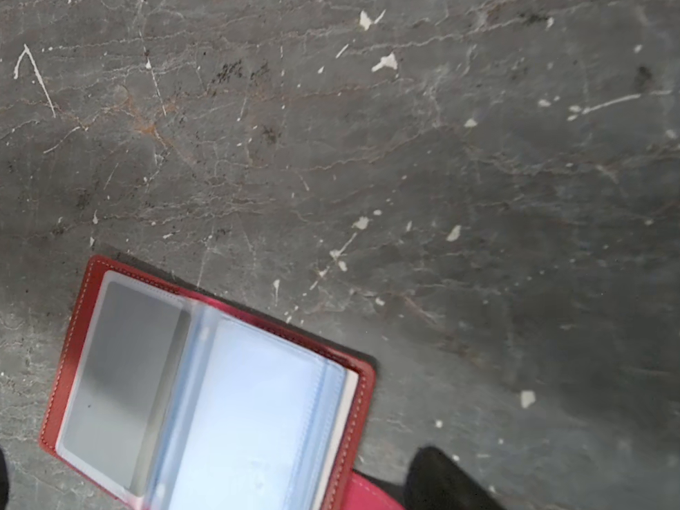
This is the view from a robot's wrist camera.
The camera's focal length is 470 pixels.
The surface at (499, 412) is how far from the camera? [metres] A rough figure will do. 0.21 metres
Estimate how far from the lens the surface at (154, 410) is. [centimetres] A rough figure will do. 22 centimetres
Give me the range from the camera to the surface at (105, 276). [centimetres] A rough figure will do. 23 centimetres
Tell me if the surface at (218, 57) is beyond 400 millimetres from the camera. no
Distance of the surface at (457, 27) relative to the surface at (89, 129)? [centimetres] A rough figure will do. 21 centimetres
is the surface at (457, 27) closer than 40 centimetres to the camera yes
